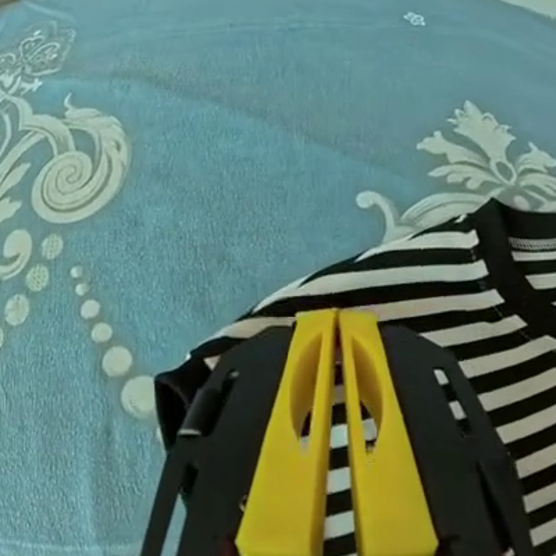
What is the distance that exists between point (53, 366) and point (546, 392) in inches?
11.40

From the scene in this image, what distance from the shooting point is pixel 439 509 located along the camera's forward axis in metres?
0.060

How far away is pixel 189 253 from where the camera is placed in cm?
23.0

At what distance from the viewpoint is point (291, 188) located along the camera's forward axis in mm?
254

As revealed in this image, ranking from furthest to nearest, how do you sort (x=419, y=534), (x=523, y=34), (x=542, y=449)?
(x=523, y=34) → (x=542, y=449) → (x=419, y=534)

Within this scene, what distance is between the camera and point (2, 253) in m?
0.232

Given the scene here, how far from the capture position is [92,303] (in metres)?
0.216

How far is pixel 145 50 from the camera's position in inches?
12.88

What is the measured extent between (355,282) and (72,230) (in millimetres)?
181

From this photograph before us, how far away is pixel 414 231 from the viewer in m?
0.242

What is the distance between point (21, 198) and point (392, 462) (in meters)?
0.293

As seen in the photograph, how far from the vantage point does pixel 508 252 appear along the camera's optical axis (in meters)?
0.217

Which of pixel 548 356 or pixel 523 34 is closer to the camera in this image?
pixel 548 356

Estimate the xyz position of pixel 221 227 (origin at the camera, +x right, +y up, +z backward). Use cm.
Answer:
(-3.4, 3.1, -23.9)

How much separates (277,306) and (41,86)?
1.028 ft

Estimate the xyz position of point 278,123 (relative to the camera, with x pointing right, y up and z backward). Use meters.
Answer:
(-0.002, 0.115, -0.281)

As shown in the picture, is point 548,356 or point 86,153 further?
point 86,153

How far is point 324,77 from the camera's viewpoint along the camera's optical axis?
31.0cm

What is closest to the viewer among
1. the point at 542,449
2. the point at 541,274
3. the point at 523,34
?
the point at 542,449

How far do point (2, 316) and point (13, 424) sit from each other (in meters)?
0.068

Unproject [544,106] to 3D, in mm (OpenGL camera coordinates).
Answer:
(264, 187, -325)

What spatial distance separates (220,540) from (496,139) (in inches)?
13.56
